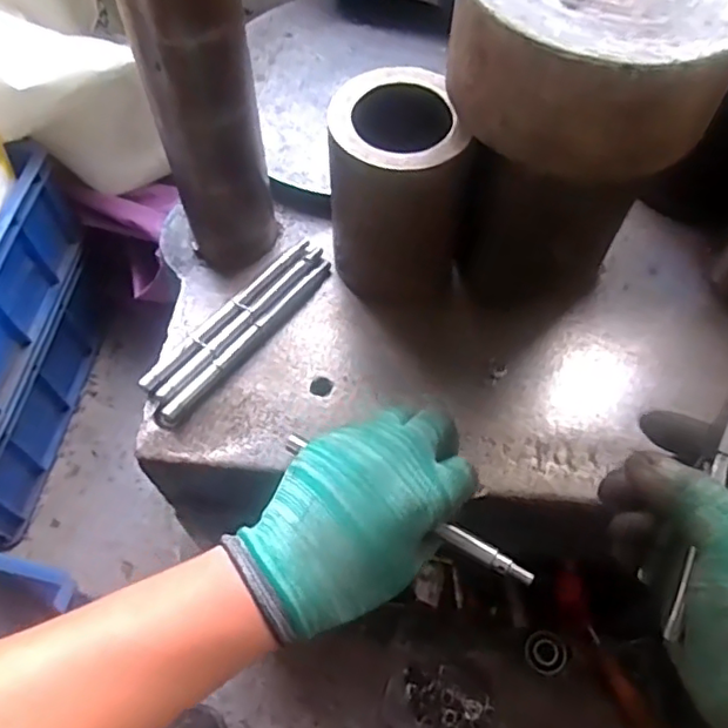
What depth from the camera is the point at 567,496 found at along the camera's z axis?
417mm

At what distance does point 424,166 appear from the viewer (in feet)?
1.23

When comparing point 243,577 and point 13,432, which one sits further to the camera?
point 13,432

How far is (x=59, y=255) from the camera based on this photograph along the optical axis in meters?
0.83

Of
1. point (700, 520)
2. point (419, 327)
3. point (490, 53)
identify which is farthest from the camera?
point (419, 327)

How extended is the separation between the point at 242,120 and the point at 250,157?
3.2 cm

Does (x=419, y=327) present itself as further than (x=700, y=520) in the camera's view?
Yes

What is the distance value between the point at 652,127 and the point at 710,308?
218mm

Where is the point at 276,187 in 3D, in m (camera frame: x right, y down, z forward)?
(-0.071, -0.143, 0.529)

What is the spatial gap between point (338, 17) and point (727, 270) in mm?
412

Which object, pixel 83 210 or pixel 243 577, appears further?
pixel 83 210

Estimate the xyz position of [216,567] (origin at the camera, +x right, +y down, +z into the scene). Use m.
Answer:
(-0.077, 0.106, 0.342)

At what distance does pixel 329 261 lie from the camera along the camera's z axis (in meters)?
0.50

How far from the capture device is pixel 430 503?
1.117 ft

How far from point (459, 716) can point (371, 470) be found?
1.622 feet

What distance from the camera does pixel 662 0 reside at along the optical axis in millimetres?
311

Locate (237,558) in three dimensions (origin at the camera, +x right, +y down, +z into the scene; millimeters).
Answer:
(-67, 103, 347)

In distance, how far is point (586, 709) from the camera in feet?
2.40

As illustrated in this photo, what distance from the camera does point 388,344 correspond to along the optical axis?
47.2cm

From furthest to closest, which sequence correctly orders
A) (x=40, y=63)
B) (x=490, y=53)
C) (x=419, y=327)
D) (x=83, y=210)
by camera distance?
(x=83, y=210) → (x=40, y=63) → (x=419, y=327) → (x=490, y=53)

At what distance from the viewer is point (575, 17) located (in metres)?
0.30

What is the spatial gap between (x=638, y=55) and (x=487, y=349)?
235mm

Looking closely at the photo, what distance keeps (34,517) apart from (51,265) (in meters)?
0.32
